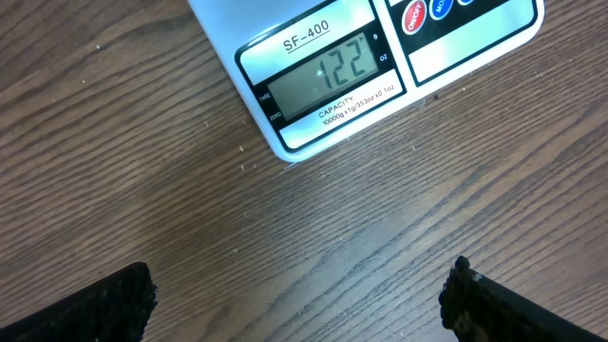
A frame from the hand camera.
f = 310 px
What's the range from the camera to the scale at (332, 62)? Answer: The image puts the scale at a depth of 14.6 cm.
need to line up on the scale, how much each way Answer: To aim the arm at the scale, jog it 1.4 cm right and 5.4 cm up.
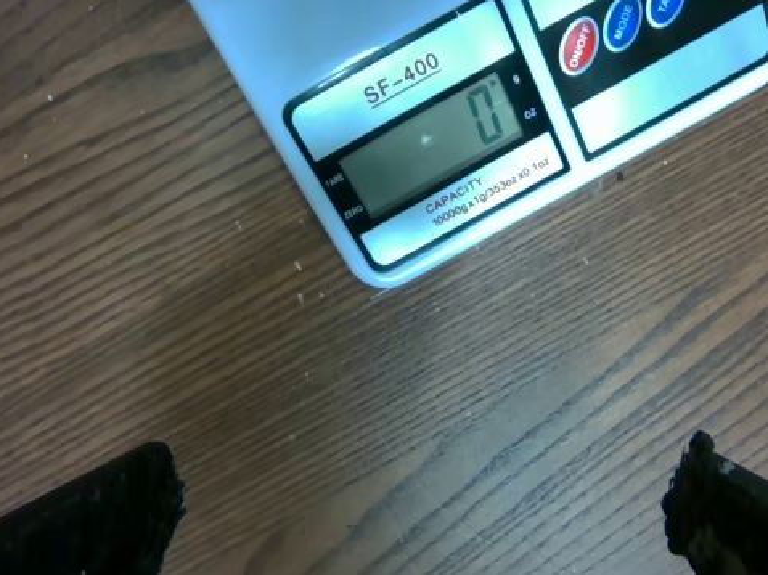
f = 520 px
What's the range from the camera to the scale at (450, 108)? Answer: The image puts the scale at a depth of 14.8 cm.
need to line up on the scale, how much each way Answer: To aim the arm at the scale, jog it 0.5 cm right and 5.3 cm up.
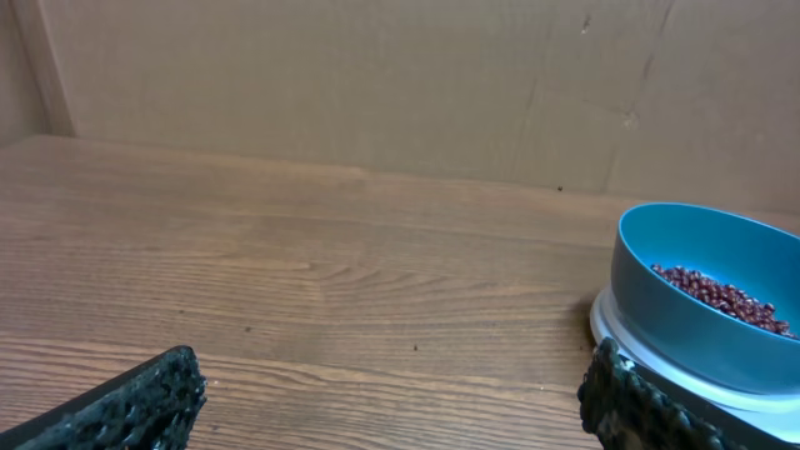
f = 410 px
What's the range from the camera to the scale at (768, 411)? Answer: The image puts the scale at a depth of 26.2 cm.
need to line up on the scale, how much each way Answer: To aim the arm at the scale, jog it 23.9 cm right and 15.1 cm down.
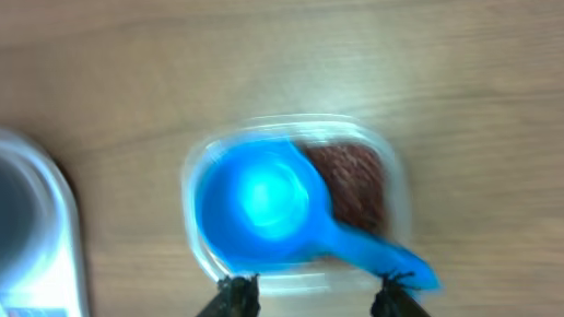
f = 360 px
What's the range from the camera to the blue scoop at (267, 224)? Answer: The image puts the blue scoop at (267, 224) at a depth of 27.5 cm.
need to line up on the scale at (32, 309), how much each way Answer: To aim the arm at the scale, jog it 28.0 cm left and 19.5 cm down.
